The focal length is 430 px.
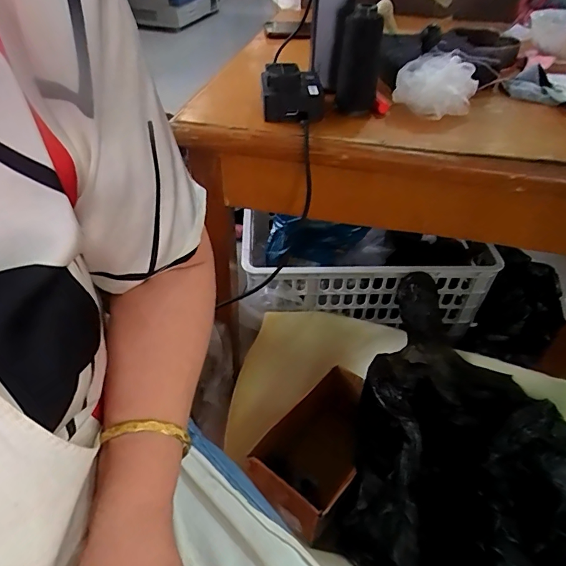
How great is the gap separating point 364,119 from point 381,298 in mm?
410

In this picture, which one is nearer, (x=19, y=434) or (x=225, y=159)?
(x=19, y=434)

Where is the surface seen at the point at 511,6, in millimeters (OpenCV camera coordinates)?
(506, -612, 956)

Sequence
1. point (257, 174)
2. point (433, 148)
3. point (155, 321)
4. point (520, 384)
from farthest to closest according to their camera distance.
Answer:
point (520, 384) → point (257, 174) → point (433, 148) → point (155, 321)

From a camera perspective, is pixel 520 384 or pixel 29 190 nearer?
pixel 29 190

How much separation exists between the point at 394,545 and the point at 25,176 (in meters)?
0.44

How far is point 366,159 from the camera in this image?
0.49 meters

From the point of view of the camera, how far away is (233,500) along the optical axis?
1.112ft

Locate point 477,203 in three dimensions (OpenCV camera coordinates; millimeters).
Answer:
(220, -90, 490)

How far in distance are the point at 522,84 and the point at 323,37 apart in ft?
0.94

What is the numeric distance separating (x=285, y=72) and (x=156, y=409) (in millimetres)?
415

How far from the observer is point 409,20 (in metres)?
1.02

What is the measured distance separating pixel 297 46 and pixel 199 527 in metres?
0.83

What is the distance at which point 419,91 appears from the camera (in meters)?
0.53

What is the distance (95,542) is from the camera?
0.763 feet

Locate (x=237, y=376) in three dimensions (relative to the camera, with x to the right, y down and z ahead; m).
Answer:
(-0.089, 0.185, 0.850)

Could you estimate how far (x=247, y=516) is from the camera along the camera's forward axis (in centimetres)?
33.0

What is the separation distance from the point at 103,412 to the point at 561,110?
0.63 m

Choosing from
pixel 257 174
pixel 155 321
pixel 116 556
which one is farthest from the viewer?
pixel 257 174

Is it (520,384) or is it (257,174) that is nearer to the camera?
(257,174)

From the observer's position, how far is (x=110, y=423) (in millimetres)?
277

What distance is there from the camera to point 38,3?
0.17 metres

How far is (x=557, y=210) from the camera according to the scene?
1.537 ft
